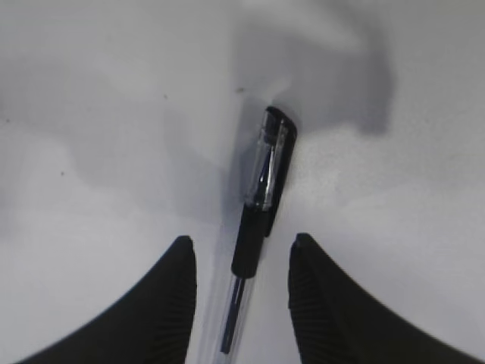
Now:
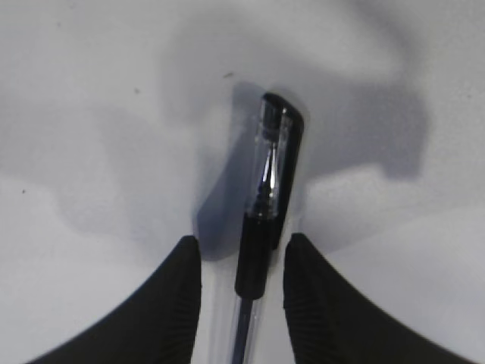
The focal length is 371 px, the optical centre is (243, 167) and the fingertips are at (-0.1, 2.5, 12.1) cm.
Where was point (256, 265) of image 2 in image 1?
[251, 250]
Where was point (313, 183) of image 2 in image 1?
[300, 182]
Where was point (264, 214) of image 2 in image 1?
[260, 204]
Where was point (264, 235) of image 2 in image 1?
[259, 223]
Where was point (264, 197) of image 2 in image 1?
[261, 190]
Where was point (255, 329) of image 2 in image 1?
[245, 307]
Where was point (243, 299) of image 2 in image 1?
[238, 278]
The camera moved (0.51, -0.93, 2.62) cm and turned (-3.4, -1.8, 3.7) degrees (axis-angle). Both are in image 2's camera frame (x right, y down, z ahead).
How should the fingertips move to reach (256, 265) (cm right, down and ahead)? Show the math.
Match in image 1: (251, 250)
Lens distortion: small
With the camera's turn undone = (251, 250) rotated by (3.4, 1.8, -3.7) degrees = (267, 226)
Parallax in y = 226 - 265 = -39 px
Pixels from centre = 226 - 167 = 59 px
Depth = (focal length · move down - pixels from centre · move ahead) / parallax = (371 · (-0.93) - 59 · 2.62) / (-39) = (-345.03 - 154.58) / (-39) = -499.61 / (-39) = 12.8 cm
Right of the camera = (x - centre x) · depth / focal length = (256 - 243) · 12.8 / 371 = 0.4 cm
Down from the camera = (y - centre y) · depth / focal length = (265 - 167) · 12.8 / 371 = 3.4 cm
From the fingertips = (right, down, depth) - fingertips = (0.4, 3.4, 12.8) - (-0.1, 2.5, 12.1) = (0.5, 0.9, 0.7) cm
Between the fingers? maybe
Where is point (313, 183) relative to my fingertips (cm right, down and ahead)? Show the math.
Match in image 1: (300, 182)
Lens distortion: small
With the camera's turn undone = (300, 182) rotated by (3.4, 1.8, -3.7) degrees = (312, 156)
Parallax in y = 156 - 183 = -27 px
Pixels from centre = 156 - 167 = -11 px
Depth = (focal length · move down - pixels from centre · move ahead) / parallax = (371 · (-0.93) - (-11) · 2.62) / (-27) = (-345.03 - (-28.82)) / (-27) = -316.21 / (-27) = 11.7 cm
Right of the camera = (x - centre x) · depth / focal length = (313 - 243) · 11.7 / 371 = 2.2 cm
Down from the camera = (y - centre y) · depth / focal length = (183 - 167) · 11.7 / 371 = 0.5 cm
From the fingertips = (right, down, depth) - fingertips = (2.2, 0.5, 11.7) - (-0.1, 2.5, 12.1) = (2.3, -2.0, -0.4) cm
Between the fingers? no
